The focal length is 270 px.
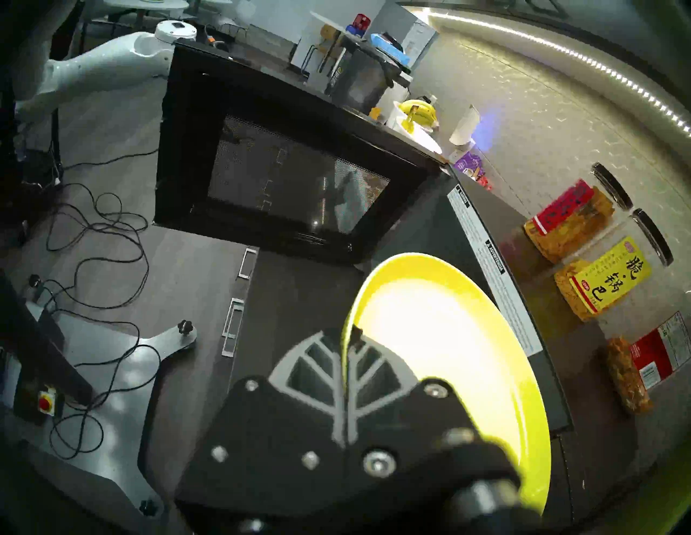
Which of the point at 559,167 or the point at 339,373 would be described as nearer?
the point at 339,373

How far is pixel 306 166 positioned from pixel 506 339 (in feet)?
1.157

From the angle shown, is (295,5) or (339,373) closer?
(339,373)

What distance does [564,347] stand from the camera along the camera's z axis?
0.251m

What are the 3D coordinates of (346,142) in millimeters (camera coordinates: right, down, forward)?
(7, -174, 376)

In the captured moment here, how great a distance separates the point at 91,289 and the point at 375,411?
145.4 centimetres

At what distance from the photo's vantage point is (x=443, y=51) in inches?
52.95

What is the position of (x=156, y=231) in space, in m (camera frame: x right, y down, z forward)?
(-1.009, -0.162, 1.330)

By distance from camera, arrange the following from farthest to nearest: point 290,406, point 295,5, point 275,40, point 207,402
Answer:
point 275,40 → point 295,5 → point 207,402 → point 290,406

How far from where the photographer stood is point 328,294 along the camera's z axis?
538mm

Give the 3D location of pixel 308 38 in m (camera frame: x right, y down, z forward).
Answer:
(-0.527, -3.506, 3.675)

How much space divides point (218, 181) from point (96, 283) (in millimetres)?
1130

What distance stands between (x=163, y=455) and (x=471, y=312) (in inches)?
45.98

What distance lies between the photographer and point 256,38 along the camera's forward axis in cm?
378.1

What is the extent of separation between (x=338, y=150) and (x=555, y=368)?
380 millimetres

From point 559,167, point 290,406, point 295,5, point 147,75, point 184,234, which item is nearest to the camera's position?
point 290,406

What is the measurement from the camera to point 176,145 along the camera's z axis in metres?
0.326

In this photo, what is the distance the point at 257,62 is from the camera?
3639 millimetres

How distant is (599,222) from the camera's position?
0.352m

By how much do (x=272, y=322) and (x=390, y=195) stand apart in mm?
306

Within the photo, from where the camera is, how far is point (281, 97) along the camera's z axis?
0.308m

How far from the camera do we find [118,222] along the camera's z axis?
1.240 metres

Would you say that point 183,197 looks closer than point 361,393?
No
